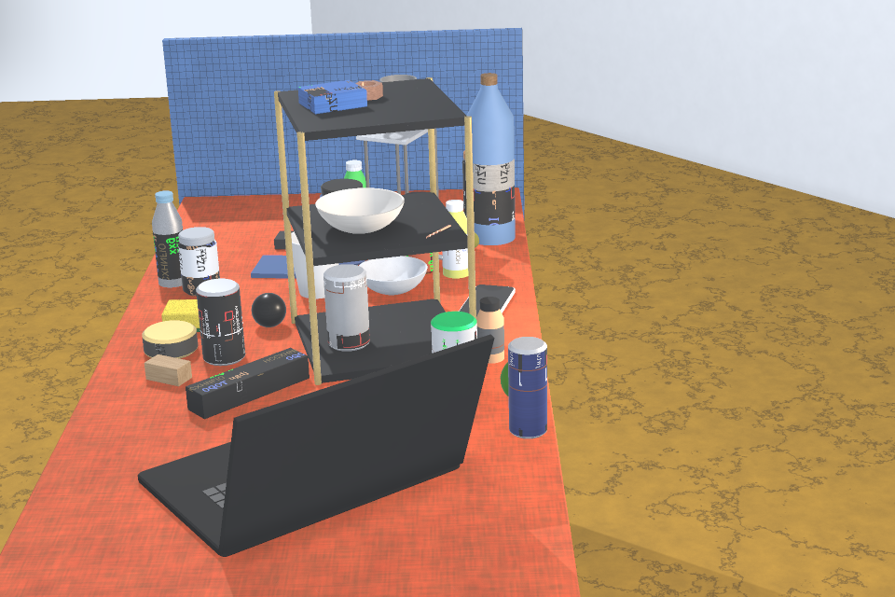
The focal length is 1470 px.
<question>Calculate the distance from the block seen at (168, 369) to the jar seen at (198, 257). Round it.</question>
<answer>0.3 meters.</answer>
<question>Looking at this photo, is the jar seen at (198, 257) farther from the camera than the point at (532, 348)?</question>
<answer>Yep.</answer>
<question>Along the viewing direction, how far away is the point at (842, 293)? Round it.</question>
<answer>4.5 meters.</answer>
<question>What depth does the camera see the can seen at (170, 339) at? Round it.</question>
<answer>2.3 meters.</answer>
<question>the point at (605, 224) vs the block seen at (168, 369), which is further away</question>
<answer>The point at (605, 224).</answer>
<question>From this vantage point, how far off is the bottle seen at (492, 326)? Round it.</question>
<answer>2.2 meters.</answer>
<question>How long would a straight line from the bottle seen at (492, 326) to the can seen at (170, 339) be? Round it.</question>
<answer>0.5 meters.</answer>
